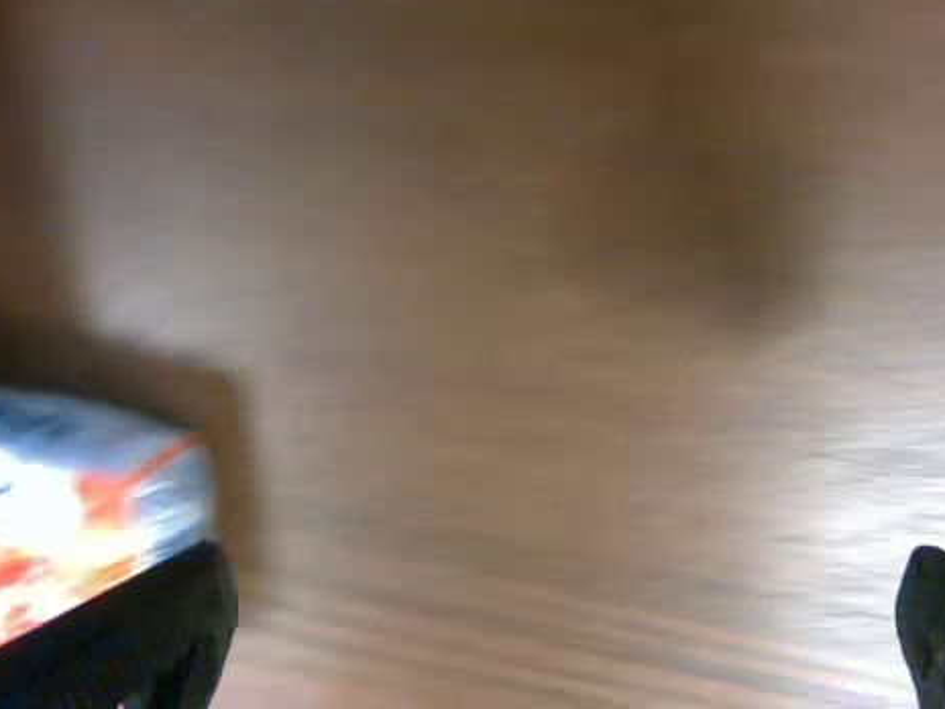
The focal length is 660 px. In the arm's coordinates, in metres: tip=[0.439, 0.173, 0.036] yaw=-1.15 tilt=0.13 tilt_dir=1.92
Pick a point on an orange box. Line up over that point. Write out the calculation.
Orange box: pixel (35, 516)
Going straight down, the gripper lands at: (586, 427)
Gap right in the picture ≈ -0.110 m
Gap up in the picture ≈ -0.016 m
Picture right, in the arm's axes = (cos(yaw), sin(yaw)) = (cos(-1.15), sin(-1.15)) = (0.408, -0.913)
Picture up, in the arm's axes = (-sin(yaw), cos(yaw)) = (0.913, 0.408)
Move = gap right × picture right + gap up × picture up = -0.110 × (0.408, -0.913) + (-0.016) × (0.913, 0.408) = (-0.059, 0.094) m
New position = tip + move = (0.439, 0.173) + (-0.059, 0.094) = (0.380, 0.267) m
Distance to move = √((-0.059)² + 0.094²) = 0.111 m
Already lined up (within 0.02 m)? 0.111 ≥ 0.02, so no
